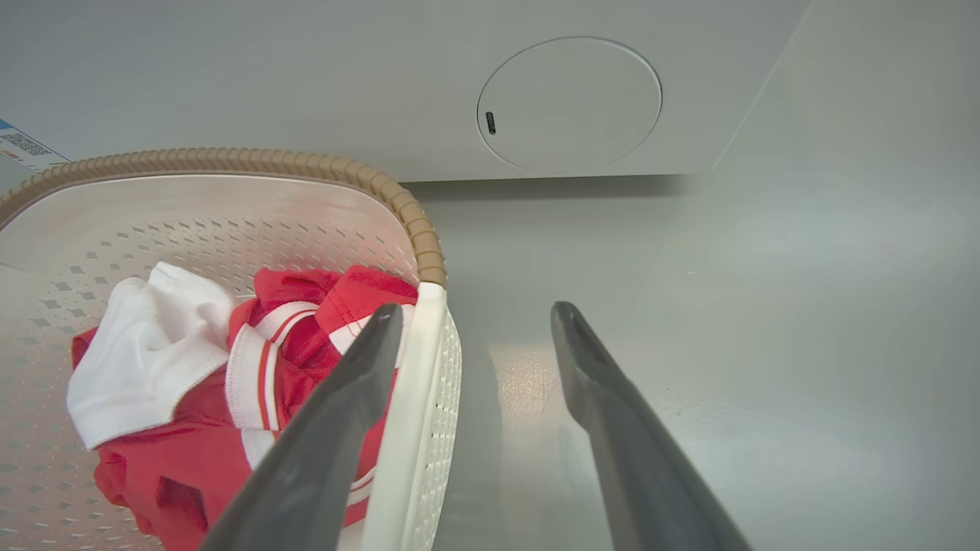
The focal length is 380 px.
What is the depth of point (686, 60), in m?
0.185
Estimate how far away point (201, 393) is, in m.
0.193
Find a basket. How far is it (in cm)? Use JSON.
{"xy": [223, 211], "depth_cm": 23.6}
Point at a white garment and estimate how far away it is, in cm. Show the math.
Location: (158, 349)
Opposite edges: (117, 436), (194, 274)
Span in the image = sqrt((194 - 117)**2 + (436 - 274)**2) = 179 px
Real span ~ 9.5 cm
Distance from the camera = focal length * real span / span in the image = 380 * 9.5 / 179 = 20.2 cm
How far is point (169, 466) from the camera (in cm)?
18.9
